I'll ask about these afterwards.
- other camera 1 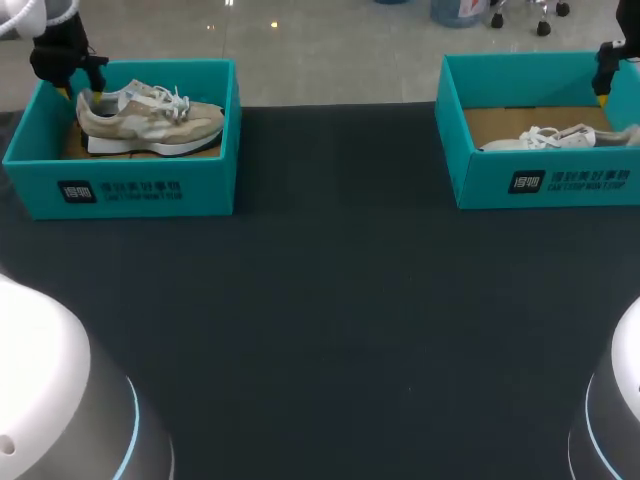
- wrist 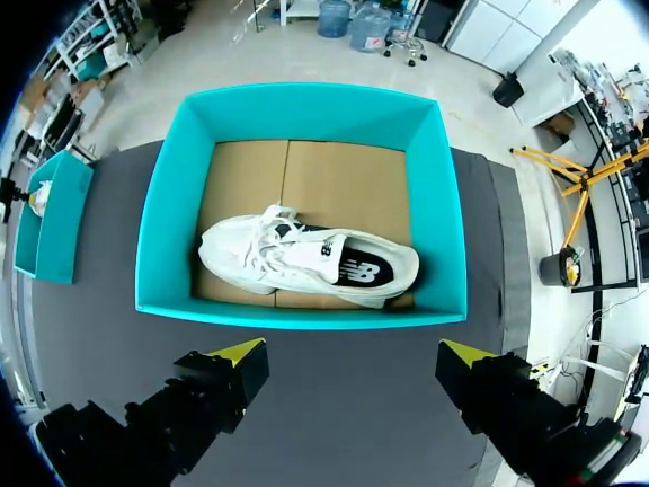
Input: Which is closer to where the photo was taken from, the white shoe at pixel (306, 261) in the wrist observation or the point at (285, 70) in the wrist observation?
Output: The white shoe at pixel (306, 261) in the wrist observation, it seems.
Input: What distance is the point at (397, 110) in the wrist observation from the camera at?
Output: The camera is 298 mm from the point at (397, 110) in the wrist observation.
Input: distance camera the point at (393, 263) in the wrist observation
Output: Around 300 mm.
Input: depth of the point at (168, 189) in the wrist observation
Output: Close to 262 mm.
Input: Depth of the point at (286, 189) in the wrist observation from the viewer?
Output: It's 373 mm away.
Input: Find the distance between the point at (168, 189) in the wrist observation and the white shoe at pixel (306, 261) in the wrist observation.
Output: 213 mm or so.
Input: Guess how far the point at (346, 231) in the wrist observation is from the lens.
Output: 263 mm, roughly.
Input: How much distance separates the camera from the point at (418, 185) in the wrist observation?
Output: Depth: 341 mm.
